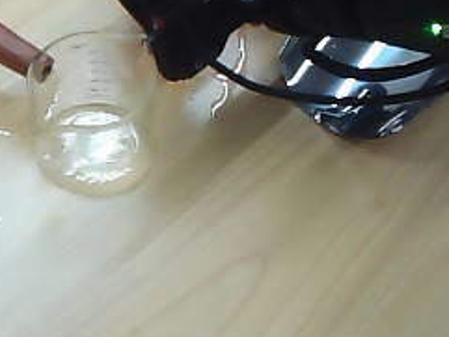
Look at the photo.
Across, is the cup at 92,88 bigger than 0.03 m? Yes
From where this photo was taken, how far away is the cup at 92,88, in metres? 0.452 m
